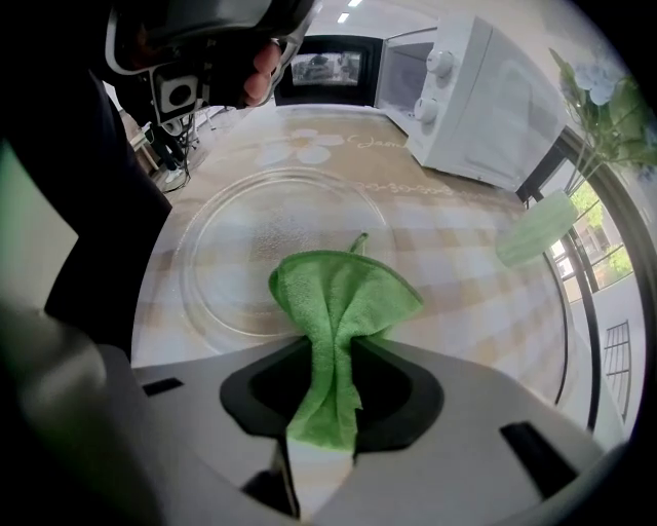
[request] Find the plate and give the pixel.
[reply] (261, 242)
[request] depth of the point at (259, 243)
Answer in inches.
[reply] 6.1 inches
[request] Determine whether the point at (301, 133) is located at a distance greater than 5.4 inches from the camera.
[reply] Yes
